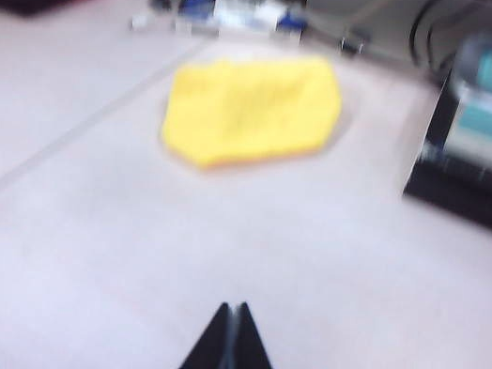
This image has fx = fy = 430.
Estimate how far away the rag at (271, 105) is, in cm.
49.2
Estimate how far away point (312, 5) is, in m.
0.658
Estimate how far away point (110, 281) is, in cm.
32.2
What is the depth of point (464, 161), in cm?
40.4
